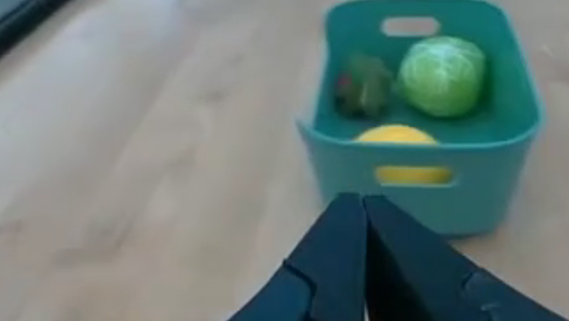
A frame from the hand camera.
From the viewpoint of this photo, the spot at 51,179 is 32.9 centimeters away.
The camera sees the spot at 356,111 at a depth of 33.4 centimeters.
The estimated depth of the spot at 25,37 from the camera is 49.7 centimeters.
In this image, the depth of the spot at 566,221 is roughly 26.0 centimeters.
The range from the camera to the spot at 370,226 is 9.1 centimeters.
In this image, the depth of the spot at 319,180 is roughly 25.1 centimeters.
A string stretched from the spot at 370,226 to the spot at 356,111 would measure 24.8 centimeters.
